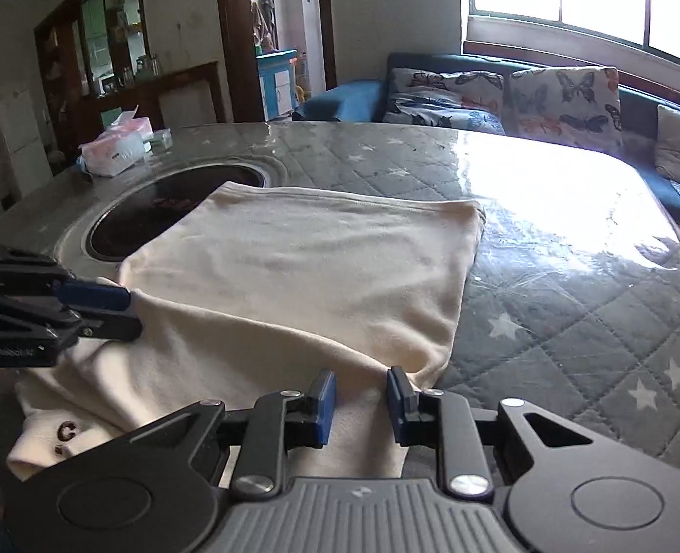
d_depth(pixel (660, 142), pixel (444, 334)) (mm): 1045
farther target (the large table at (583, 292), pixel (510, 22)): pixel (510, 22)
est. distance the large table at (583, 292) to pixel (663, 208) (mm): 266
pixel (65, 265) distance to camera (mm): 319
